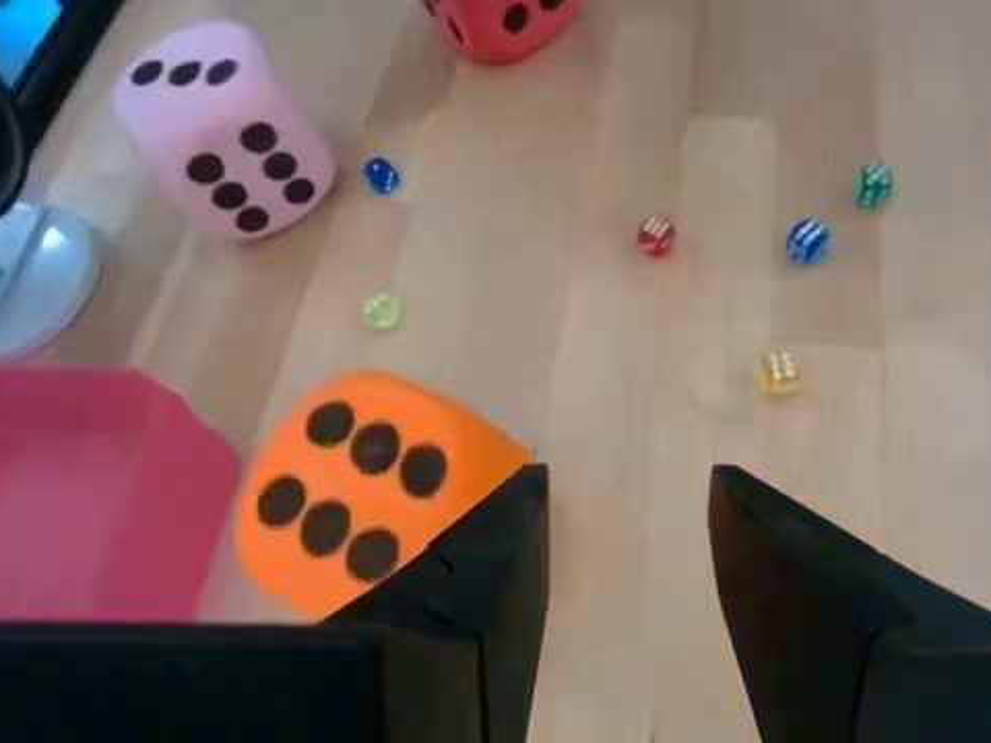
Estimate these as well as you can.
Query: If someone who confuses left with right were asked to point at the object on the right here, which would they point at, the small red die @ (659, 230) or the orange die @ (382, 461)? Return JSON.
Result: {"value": "the orange die"}
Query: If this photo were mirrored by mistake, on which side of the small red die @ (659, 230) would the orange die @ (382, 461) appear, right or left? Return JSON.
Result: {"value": "right"}
